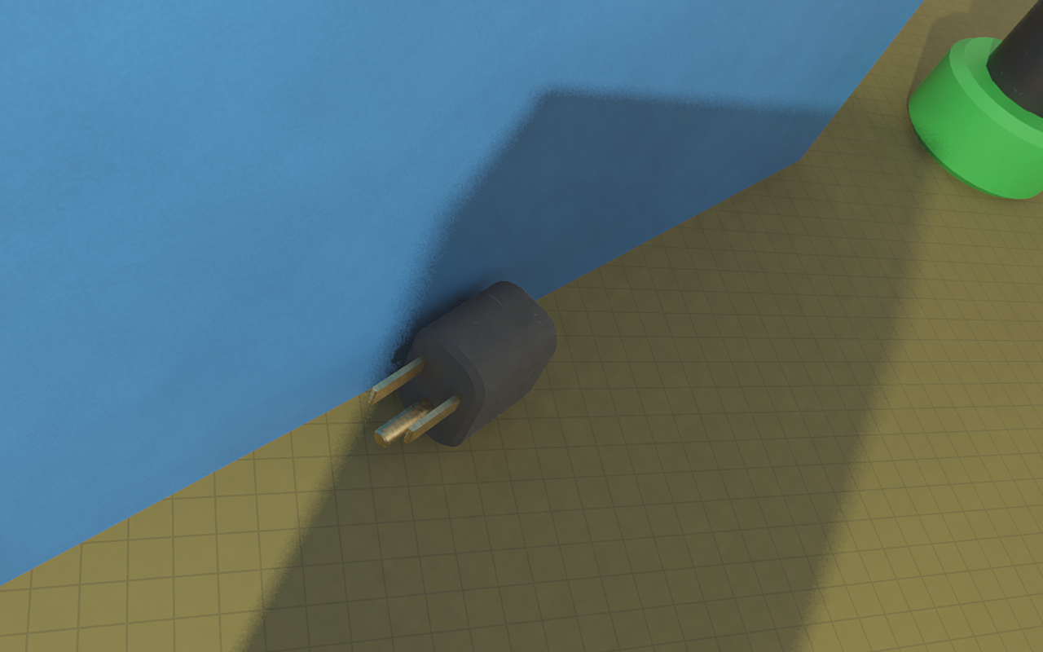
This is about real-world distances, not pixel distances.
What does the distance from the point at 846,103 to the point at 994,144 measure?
2.42 inches

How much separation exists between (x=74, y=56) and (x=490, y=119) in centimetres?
8.6

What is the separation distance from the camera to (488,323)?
0.225m

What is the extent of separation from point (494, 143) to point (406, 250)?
3.0cm

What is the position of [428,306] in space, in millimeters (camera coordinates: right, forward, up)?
(-23, 229, 5)

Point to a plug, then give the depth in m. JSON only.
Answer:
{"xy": [468, 367], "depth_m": 0.217}

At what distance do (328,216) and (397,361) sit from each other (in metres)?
0.083

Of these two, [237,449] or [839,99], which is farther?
[839,99]

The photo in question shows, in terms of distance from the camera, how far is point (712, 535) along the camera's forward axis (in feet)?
0.834

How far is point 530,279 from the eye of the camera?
0.265 meters

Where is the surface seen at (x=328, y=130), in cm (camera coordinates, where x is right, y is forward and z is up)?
(-3.0, 14.6, 3.0)

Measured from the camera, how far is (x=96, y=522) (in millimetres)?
198

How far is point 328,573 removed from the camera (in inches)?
8.43

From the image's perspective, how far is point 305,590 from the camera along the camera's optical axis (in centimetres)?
21.0

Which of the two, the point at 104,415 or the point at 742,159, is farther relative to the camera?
the point at 742,159

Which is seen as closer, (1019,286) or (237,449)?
(237,449)

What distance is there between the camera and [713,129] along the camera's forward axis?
27.0cm

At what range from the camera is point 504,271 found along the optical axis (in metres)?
0.246
